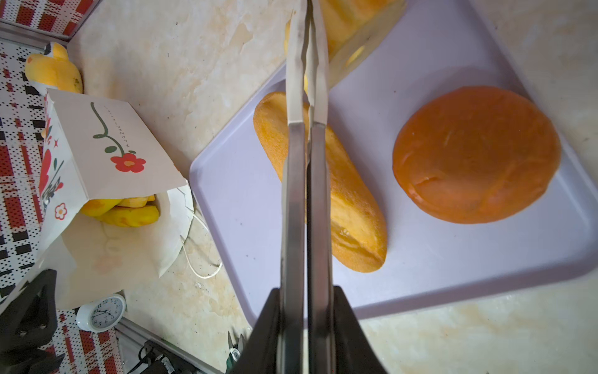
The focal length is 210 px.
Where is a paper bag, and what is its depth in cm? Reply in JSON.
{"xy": [106, 159], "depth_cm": 28.7}
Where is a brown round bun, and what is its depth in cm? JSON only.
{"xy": [476, 153], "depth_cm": 13.0}
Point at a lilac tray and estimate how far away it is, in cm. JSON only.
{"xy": [449, 262], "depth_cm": 18.7}
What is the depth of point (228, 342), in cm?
36.8
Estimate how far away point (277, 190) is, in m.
0.268
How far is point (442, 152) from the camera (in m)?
0.138
